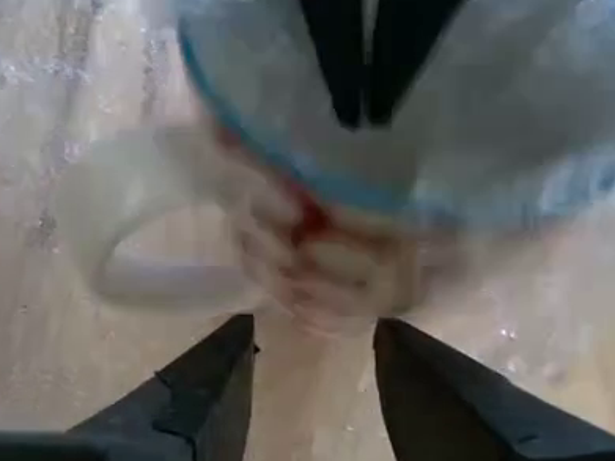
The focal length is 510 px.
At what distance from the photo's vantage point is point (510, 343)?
0.597 ft

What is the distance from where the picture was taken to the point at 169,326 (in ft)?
0.57

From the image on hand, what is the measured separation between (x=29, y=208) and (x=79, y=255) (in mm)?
31

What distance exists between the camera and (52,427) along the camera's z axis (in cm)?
15.4

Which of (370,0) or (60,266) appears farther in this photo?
(60,266)

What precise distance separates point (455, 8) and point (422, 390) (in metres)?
0.07

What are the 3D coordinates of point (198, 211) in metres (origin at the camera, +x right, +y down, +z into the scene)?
(-0.043, -0.007, 0.197)

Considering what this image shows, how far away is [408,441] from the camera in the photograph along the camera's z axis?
3.49 inches

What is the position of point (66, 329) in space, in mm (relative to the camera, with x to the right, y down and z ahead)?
(-84, 34, 169)

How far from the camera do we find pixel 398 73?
106 millimetres

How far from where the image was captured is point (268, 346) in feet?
0.29

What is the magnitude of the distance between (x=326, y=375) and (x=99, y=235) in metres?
0.10

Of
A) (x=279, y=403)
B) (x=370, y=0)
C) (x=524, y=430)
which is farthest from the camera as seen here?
(x=279, y=403)

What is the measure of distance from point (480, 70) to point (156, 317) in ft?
0.42

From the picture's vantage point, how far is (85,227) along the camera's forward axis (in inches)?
7.30

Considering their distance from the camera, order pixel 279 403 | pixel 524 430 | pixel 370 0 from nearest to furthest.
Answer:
pixel 524 430, pixel 370 0, pixel 279 403

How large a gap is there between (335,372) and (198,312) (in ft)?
0.17

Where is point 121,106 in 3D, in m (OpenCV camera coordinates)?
(-0.080, -0.053, 0.216)

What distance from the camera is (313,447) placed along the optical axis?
159mm

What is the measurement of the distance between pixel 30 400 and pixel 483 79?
16.1 centimetres

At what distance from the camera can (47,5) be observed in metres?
0.24

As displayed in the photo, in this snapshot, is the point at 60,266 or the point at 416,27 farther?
the point at 60,266
